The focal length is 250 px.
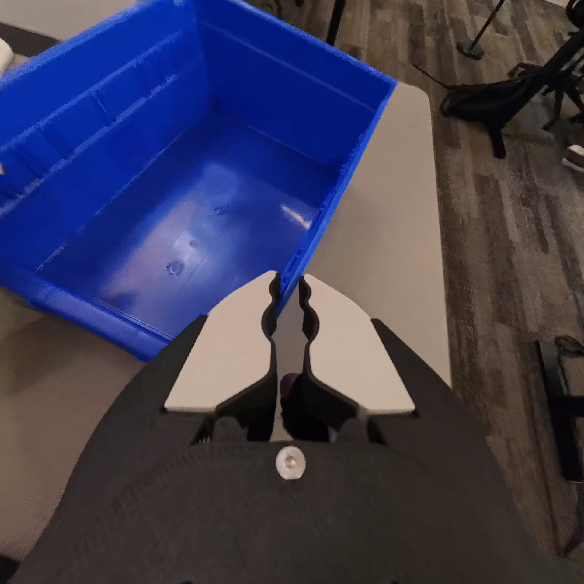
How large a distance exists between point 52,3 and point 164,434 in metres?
0.572

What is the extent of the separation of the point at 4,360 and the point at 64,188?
0.138 metres

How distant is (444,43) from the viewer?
6.881 ft

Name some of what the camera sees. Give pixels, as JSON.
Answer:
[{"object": "bin", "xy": [357, 164]}]

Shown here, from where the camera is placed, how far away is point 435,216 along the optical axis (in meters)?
0.311

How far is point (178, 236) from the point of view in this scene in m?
0.238

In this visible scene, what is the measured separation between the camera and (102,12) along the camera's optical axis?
0.336 meters

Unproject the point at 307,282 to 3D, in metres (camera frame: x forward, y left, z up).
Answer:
(0.117, -0.007, 0.004)

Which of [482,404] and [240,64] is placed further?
[482,404]

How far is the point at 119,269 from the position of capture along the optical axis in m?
0.218

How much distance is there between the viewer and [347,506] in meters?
0.044

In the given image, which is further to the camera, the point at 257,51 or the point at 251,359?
the point at 257,51

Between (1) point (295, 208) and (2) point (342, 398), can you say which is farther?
(1) point (295, 208)

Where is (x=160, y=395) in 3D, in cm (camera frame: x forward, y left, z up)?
(6.6, 3.5, -2.8)

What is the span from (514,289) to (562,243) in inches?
22.38

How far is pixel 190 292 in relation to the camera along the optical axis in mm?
222

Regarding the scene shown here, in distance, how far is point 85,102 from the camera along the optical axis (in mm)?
182

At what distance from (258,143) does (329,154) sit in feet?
0.286
